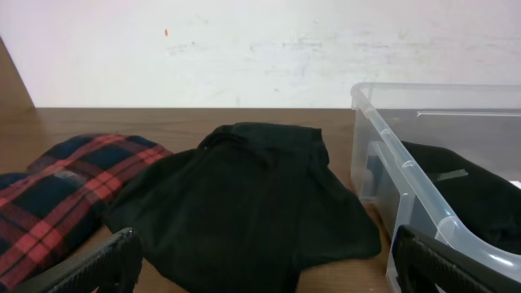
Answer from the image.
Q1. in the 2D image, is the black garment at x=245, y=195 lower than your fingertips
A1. no

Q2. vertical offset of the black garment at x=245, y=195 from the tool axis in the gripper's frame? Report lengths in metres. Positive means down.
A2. +0.105

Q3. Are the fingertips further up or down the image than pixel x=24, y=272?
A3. up

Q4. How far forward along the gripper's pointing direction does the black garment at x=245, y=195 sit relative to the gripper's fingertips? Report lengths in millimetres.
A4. 169

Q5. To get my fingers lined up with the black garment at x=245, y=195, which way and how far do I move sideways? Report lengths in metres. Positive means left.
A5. +0.018

